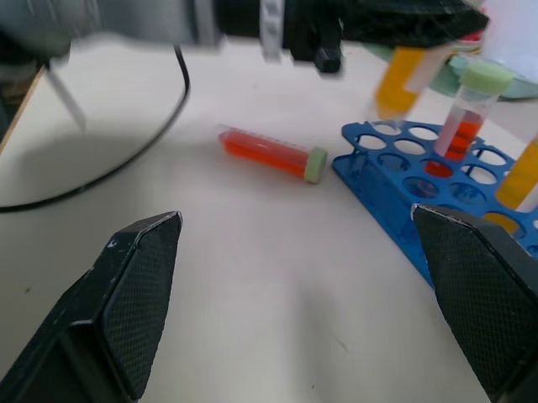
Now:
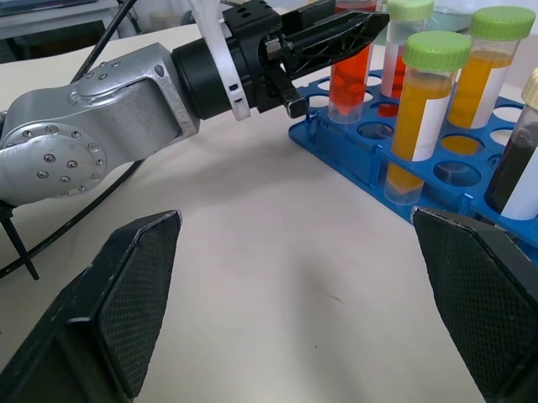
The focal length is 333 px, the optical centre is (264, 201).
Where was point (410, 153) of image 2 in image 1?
hidden
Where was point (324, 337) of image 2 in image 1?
[321, 379]
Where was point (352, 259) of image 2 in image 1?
[366, 308]
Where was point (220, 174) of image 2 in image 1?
[257, 186]
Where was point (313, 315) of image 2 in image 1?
[317, 353]
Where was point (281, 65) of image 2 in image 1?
moved
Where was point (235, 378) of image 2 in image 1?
[229, 394]
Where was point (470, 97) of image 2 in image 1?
[524, 180]
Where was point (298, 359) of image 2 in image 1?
[293, 394]
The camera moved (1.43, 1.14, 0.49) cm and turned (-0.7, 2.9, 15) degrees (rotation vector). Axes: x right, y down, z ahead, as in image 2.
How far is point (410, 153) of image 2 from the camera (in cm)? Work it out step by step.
In image 1: hidden, so can't triangulate
Depth by eye ≈ 22.2 cm
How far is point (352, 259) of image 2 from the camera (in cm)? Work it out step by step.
In image 1: (366, 308)
Lens distortion: small
With the camera's turn undone = (366, 308) rotated by (0.7, -2.9, -15) degrees = (371, 275)
Disparity in x = 371 - 352 = 19 px
Pixels from centre = 371 - 264 = 107 px
Depth = (focal length × move right - pixels from centre × move ahead) / disparity = (333 × 1.43 - 107 × 0.49) / 19 = (476.19 - 52.43) / 19 = 423.76 / 19 = 22.3 cm
